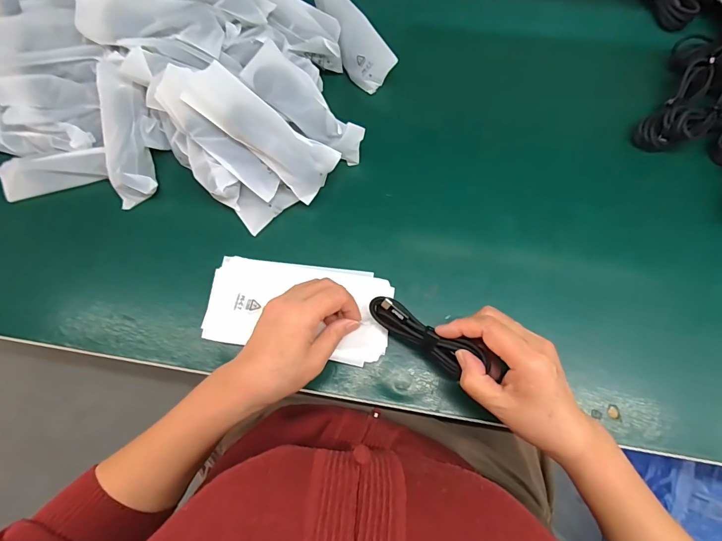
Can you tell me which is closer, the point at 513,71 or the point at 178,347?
the point at 178,347

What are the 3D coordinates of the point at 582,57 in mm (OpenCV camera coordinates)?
(275, -265, 481)

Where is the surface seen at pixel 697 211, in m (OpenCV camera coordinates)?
(0.358, -0.063, 0.412)

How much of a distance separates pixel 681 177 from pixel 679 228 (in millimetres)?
58

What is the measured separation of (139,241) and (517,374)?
1.366 ft

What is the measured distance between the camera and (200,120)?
0.39m

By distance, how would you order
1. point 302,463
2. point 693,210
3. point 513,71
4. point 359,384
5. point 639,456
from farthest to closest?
point 639,456 > point 513,71 > point 693,210 > point 359,384 > point 302,463

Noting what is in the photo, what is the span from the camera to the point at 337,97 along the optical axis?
476mm

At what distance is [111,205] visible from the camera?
43.9 cm

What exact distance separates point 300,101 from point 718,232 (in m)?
0.46

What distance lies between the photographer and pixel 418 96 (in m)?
0.50

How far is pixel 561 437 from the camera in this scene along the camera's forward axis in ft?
0.94

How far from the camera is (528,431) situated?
295 mm

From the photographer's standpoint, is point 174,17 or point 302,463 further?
point 174,17

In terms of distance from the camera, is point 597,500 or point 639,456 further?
point 639,456

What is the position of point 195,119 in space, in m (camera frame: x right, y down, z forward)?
(-0.164, -0.150, 0.384)

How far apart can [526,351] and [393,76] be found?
0.38 m

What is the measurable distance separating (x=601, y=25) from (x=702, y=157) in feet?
0.69

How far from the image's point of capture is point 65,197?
0.44 meters

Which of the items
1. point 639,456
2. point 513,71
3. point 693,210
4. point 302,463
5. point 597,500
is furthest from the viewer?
point 639,456

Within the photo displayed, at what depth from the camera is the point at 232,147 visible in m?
0.40

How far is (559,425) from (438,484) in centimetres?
11.7

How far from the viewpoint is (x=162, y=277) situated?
0.44 meters
